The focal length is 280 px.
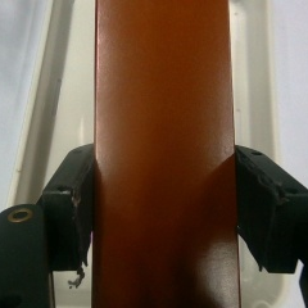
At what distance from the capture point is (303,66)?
0.327 metres

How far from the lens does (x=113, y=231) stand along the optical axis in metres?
0.077

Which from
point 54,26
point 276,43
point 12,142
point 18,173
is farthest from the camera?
point 276,43

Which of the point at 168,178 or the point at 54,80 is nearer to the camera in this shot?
the point at 168,178

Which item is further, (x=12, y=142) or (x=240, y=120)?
(x=240, y=120)

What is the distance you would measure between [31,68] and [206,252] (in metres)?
0.228

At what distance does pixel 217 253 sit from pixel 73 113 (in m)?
0.191

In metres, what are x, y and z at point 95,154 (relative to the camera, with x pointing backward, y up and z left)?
(-0.080, 0.000, 0.017)

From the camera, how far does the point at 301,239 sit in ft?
0.232

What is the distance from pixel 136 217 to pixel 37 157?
16.3cm

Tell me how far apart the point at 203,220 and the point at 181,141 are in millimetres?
23

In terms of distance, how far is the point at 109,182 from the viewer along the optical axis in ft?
0.257

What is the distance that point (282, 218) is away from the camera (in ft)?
0.224

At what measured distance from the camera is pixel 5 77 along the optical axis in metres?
0.232

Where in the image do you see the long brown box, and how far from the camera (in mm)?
[163,154], 80 mm

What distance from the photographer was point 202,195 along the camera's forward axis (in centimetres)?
8.1

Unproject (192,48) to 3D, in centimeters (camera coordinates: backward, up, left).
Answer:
(-8.5, 3.2, -1.2)

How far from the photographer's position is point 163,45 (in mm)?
84
